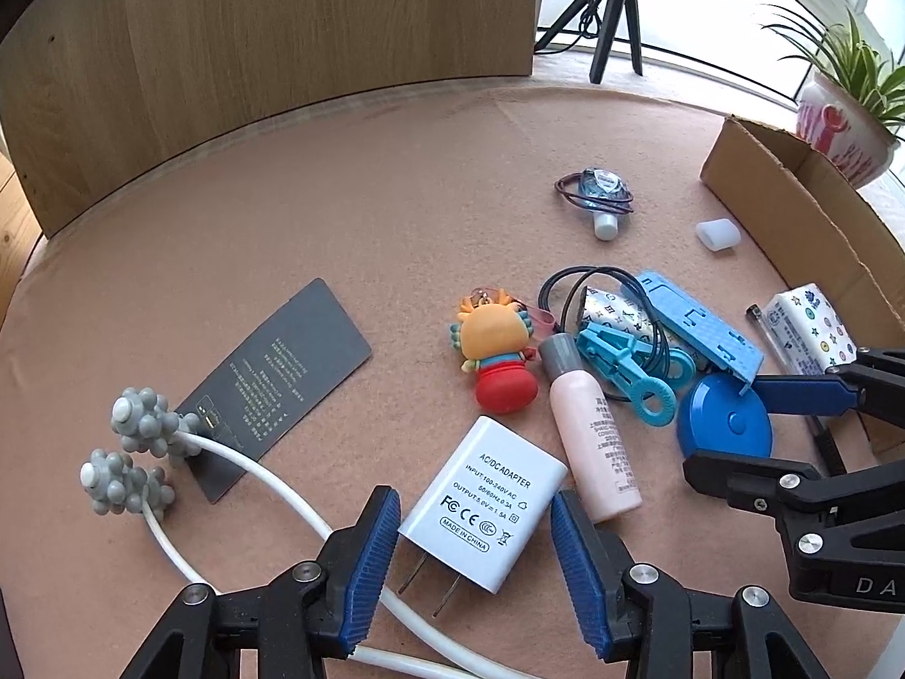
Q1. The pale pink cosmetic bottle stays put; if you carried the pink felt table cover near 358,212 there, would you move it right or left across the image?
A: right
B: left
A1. A: right

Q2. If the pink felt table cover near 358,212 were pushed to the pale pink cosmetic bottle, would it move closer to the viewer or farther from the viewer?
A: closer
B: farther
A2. A: closer

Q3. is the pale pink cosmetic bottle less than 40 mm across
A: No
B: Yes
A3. B: Yes

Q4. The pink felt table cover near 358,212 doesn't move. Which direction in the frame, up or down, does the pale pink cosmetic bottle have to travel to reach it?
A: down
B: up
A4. B: up

